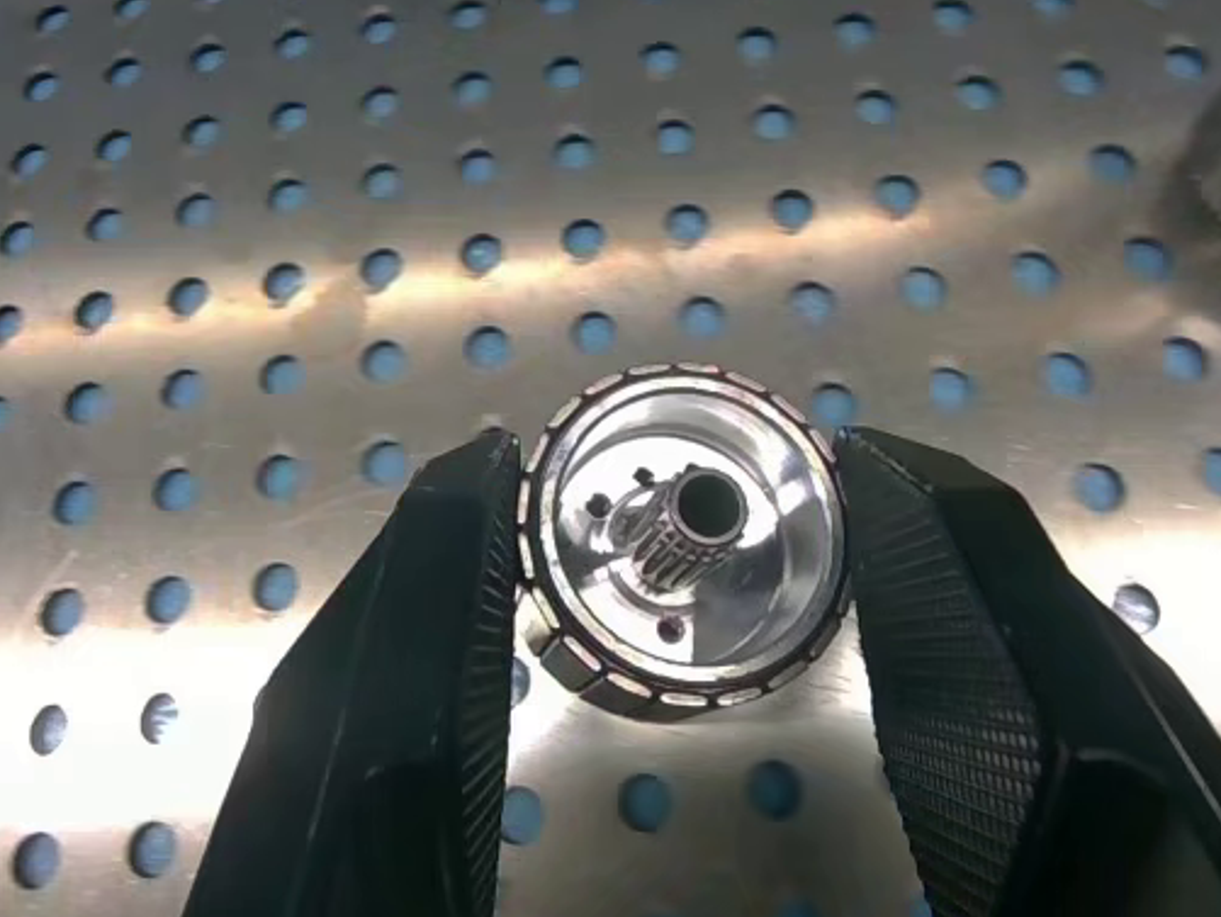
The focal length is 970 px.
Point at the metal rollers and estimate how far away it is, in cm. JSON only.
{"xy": [682, 546], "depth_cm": 10.4}
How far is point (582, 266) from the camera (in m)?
0.16
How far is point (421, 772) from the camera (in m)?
0.06
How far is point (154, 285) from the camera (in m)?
0.17
